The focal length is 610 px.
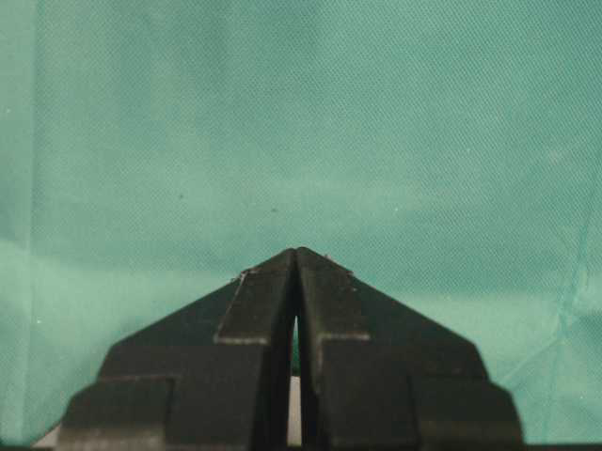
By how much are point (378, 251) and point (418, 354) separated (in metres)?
0.197

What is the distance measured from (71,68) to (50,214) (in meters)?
0.063

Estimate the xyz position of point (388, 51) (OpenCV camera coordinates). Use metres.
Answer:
(0.038, -0.077, 0.256)

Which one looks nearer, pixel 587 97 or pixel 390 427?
pixel 390 427

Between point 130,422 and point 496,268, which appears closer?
point 130,422

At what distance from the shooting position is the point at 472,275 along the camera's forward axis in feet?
0.942

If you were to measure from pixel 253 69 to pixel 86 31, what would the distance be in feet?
0.224

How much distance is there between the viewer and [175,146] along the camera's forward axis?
0.260 meters

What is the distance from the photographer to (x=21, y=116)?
0.252 meters

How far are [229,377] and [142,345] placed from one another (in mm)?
15

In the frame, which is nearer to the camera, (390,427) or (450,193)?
(390,427)

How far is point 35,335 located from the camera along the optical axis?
0.279 m

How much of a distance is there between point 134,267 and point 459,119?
0.517ft

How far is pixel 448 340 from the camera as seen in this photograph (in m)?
0.088

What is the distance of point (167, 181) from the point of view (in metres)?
0.264

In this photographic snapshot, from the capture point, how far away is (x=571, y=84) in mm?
266

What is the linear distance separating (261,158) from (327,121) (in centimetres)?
3.2

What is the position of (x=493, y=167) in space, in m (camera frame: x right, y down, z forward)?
(0.088, -0.030, 0.273)

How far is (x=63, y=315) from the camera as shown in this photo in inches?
10.90

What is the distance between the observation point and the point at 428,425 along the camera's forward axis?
0.070m

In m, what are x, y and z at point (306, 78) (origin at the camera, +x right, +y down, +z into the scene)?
(0.004, -0.065, 0.256)
